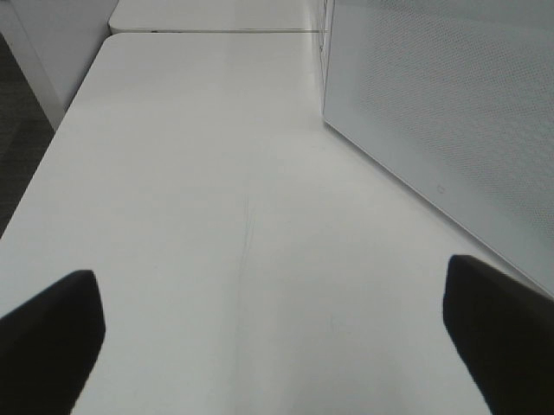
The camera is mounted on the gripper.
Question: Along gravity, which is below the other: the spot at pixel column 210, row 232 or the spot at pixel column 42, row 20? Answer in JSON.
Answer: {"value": "spot at pixel column 210, row 232"}

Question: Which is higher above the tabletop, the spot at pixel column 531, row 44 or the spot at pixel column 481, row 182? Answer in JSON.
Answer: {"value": "spot at pixel column 531, row 44"}

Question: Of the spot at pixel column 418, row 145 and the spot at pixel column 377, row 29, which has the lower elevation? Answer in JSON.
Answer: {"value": "spot at pixel column 418, row 145"}

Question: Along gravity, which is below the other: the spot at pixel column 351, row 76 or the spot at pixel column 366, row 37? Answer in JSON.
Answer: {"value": "spot at pixel column 351, row 76"}

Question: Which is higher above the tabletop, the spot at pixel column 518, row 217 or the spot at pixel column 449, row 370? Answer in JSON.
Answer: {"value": "spot at pixel column 518, row 217"}

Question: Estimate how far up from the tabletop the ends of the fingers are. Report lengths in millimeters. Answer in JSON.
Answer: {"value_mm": 251}

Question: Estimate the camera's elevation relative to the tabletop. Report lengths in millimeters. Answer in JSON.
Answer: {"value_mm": 363}

